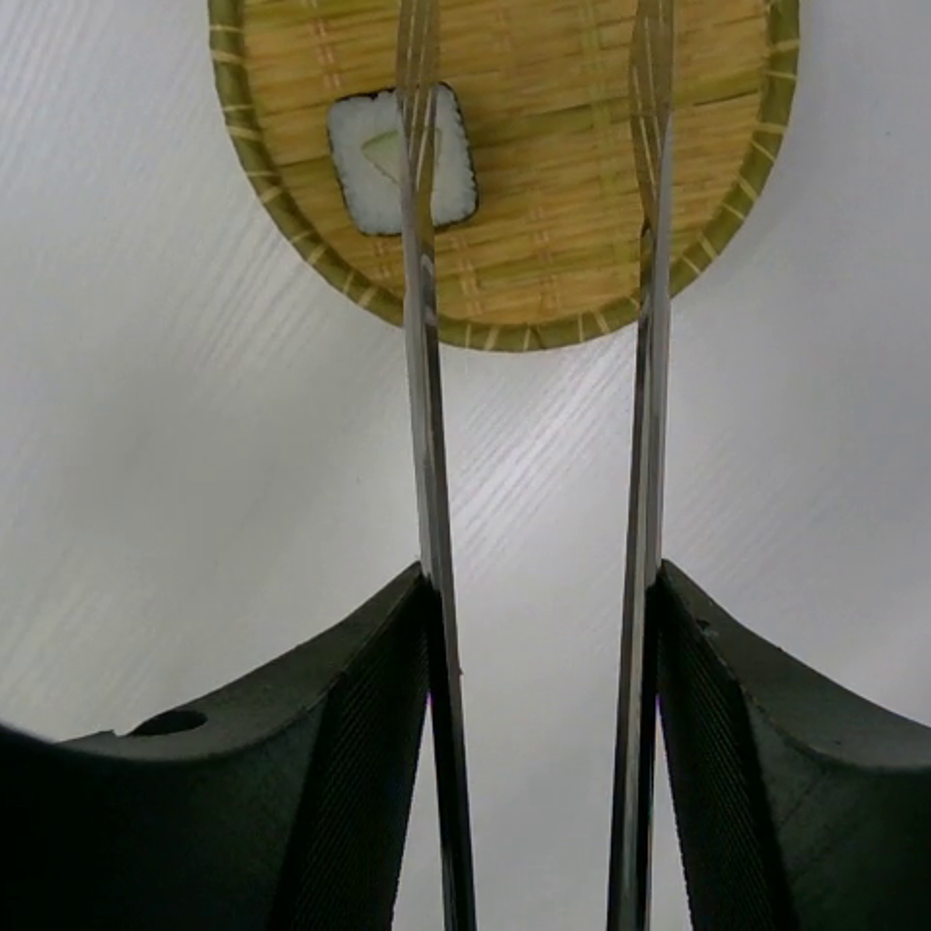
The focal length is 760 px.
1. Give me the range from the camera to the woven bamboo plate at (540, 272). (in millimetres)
261 mm.
